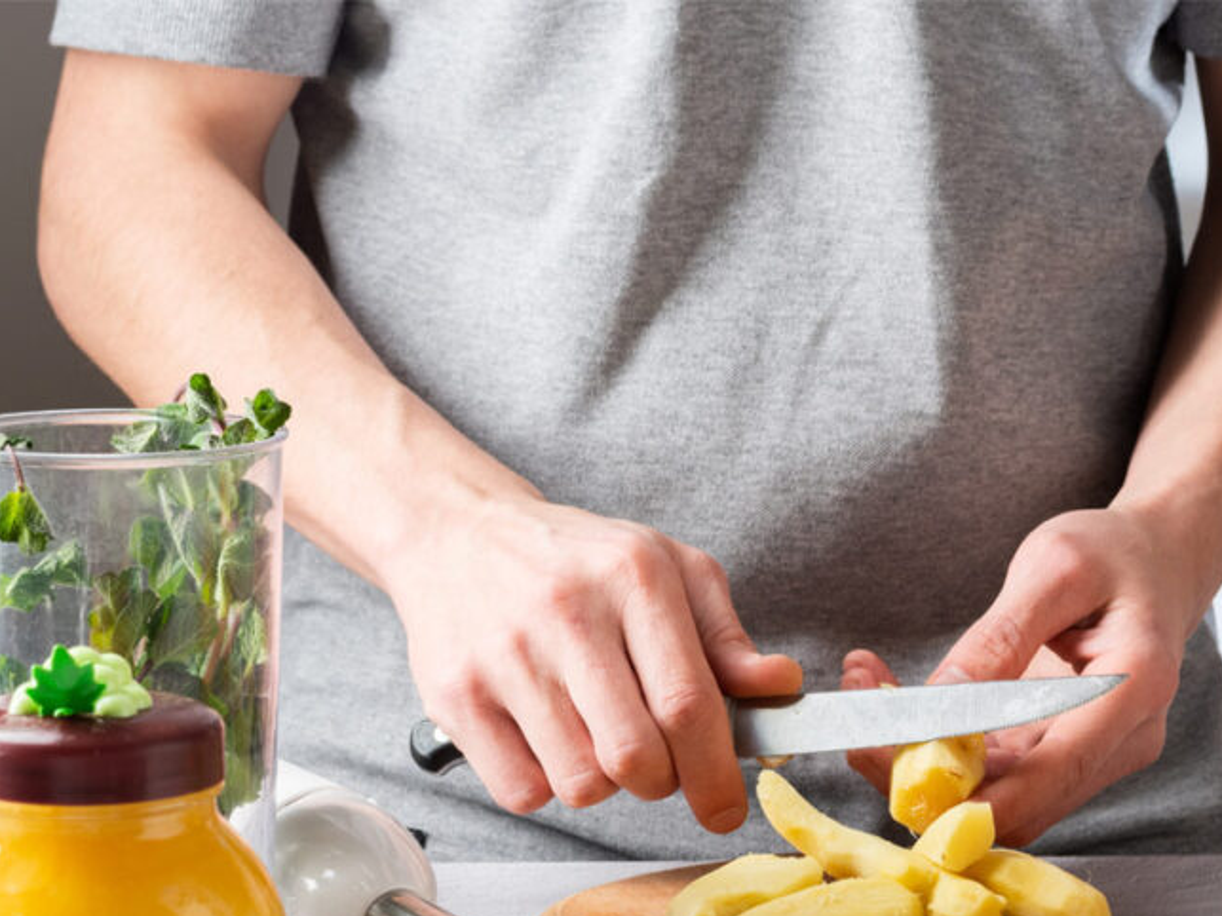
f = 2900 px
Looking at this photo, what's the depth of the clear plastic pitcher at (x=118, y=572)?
about 88.0 centimetres
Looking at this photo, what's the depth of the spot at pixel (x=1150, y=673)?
about 114.7 centimetres
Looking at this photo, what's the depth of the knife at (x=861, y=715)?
about 107.0 centimetres
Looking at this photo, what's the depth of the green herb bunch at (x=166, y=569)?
about 88.8 centimetres
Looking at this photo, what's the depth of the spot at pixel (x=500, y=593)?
about 110.6 centimetres
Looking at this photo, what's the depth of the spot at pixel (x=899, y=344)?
about 131.8 centimetres
